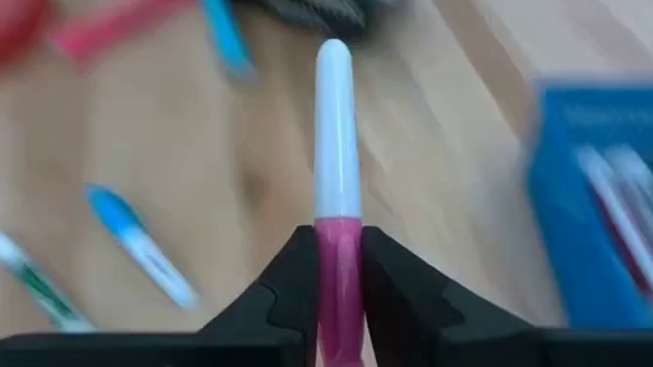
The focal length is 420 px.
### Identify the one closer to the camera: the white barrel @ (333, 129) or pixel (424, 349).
Pixel (424, 349).

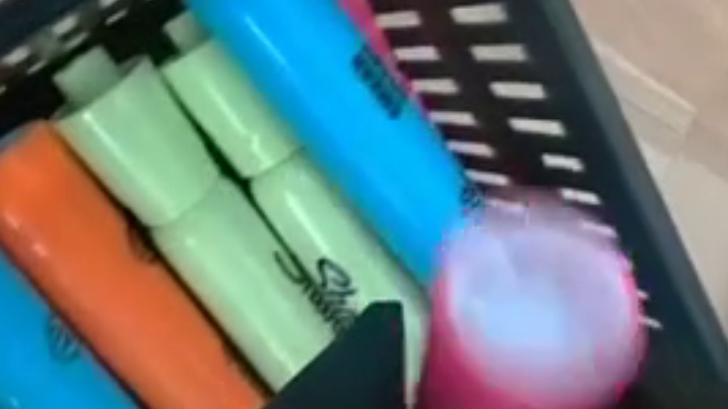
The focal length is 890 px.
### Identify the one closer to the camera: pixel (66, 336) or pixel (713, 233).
Pixel (66, 336).

